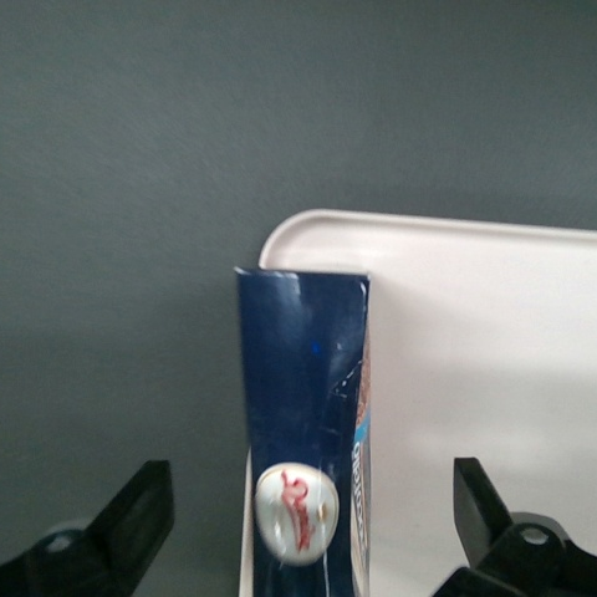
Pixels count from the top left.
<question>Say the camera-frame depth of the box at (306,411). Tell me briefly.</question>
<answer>16.5 centimetres or so.</answer>
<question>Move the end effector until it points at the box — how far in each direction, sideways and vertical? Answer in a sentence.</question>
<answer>Slide 0.1 centimetres to the left and 1.6 centimetres up.</answer>
